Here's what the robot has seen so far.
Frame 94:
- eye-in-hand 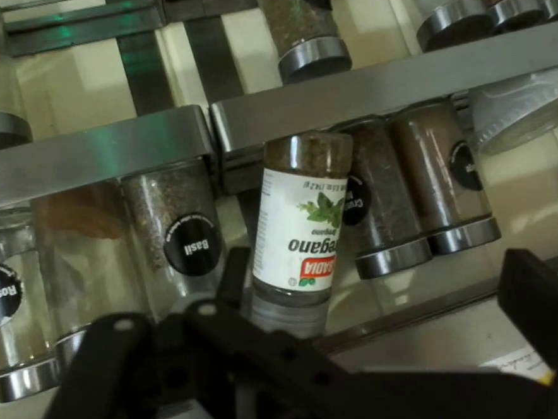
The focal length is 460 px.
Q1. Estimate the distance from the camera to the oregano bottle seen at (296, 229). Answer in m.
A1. Somewhere near 0.224 metres.

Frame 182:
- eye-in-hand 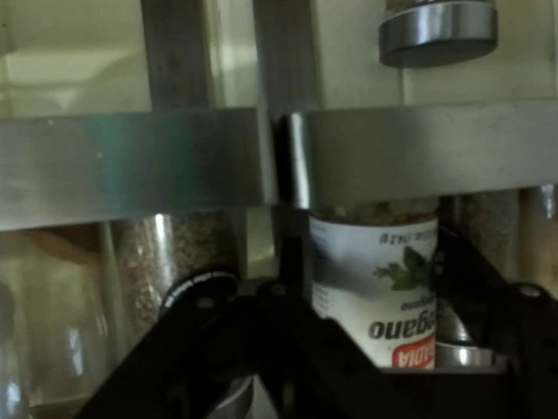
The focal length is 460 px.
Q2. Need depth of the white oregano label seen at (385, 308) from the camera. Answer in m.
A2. Close to 0.143 metres.

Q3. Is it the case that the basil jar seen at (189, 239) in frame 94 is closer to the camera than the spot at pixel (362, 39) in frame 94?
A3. Yes.

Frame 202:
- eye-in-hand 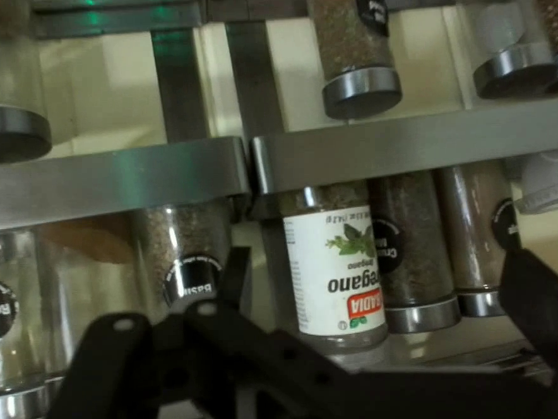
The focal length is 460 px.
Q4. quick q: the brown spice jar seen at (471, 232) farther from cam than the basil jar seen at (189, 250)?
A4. Yes.

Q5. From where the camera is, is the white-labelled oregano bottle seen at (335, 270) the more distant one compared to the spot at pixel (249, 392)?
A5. Yes.

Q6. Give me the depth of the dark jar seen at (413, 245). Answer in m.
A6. The dark jar seen at (413, 245) sits about 0.237 metres away.

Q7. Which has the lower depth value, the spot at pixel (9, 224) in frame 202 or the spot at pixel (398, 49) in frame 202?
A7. The spot at pixel (9, 224) in frame 202 is nearer the lens.

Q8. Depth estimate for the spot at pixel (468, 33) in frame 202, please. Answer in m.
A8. It's about 0.288 metres away.

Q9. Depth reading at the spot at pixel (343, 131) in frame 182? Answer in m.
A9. 0.119 metres from the camera.

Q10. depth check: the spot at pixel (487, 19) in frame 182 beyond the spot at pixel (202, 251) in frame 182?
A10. Yes.

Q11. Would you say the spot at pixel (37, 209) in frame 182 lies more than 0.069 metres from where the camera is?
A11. Yes.

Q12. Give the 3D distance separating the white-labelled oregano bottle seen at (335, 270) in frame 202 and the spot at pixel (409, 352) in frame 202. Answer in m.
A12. About 0.101 metres.

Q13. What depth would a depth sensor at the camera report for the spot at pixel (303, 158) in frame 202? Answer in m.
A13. 0.195 metres from the camera.

